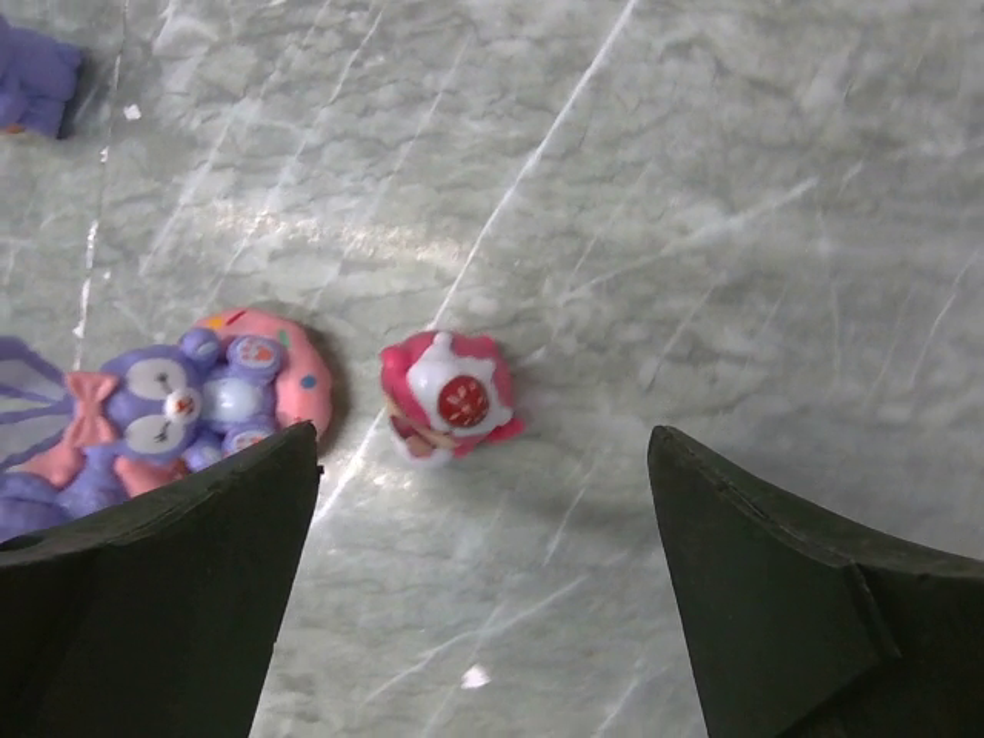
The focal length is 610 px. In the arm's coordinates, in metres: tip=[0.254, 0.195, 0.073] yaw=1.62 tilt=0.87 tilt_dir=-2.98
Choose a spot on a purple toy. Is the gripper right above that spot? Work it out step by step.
Purple toy: pixel (39, 65)
Where the gripper would land: (509, 420)
Offset right in the image ≈ -0.162 m
Offset up in the image ≈ 0.122 m
Image right, in the arm's axes = (cos(yaw), sin(yaw)) = (cos(1.62), sin(1.62)) = (-0.049, 0.999)
Image up, in the arm's axes = (-sin(yaw), cos(yaw)) = (-0.999, -0.049)
Move = offset right · image right + offset up · image up = -0.162 · (-0.049, 0.999) + 0.122 · (-0.999, -0.049) = (-0.114, -0.168) m
New position = tip + move = (0.254, 0.195) + (-0.114, -0.168) = (0.140, 0.027) m
Distance to move = √((-0.114)² + (-0.168)²) = 0.203 m
Lined up (within 0.02 m)? 0.203 ≥ 0.02, so no
